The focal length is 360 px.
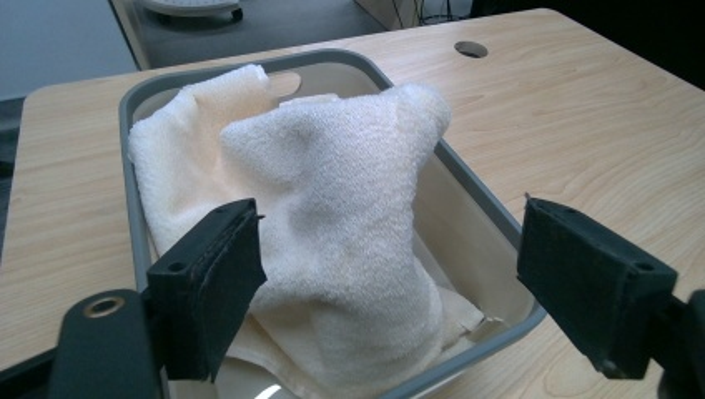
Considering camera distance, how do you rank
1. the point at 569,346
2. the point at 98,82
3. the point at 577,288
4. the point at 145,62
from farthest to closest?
the point at 145,62 → the point at 98,82 → the point at 569,346 → the point at 577,288

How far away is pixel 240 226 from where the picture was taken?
85 millimetres

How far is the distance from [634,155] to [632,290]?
0.42 m

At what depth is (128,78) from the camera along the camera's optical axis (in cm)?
41.9

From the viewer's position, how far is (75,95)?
0.39 m

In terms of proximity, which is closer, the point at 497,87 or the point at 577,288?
the point at 577,288

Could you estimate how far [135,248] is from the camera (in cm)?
17.6

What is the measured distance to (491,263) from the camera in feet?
0.74

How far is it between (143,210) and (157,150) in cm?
3.7

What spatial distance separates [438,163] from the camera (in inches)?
9.90

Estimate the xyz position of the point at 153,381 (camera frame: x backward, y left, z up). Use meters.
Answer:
(-0.047, 0.026, -0.024)

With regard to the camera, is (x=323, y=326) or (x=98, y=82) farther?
(x=98, y=82)

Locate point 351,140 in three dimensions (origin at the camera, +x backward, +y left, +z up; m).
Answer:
(-0.159, 0.000, 0.026)

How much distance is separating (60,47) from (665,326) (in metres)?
1.54

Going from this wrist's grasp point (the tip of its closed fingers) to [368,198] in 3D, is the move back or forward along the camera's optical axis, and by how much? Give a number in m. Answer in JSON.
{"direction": "forward", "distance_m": 0.037}

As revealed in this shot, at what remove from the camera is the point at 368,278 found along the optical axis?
0.15 m

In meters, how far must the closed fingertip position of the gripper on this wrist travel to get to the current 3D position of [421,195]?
0.17

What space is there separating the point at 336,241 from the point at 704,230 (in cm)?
37.6

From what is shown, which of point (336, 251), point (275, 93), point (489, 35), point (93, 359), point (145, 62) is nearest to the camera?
point (93, 359)

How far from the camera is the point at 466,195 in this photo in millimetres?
234

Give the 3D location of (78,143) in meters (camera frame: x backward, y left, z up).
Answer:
(-0.346, 0.265, 0.054)

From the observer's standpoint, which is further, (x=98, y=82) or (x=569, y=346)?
(x=98, y=82)

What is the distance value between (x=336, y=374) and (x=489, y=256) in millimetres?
116

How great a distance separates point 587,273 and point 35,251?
350mm

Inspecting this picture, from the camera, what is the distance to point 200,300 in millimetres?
66

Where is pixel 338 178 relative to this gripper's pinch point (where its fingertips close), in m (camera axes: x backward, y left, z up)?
(-0.043, 0.016, 0.017)

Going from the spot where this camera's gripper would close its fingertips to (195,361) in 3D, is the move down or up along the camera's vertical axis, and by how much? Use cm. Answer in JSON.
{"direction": "down", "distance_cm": 2.3}
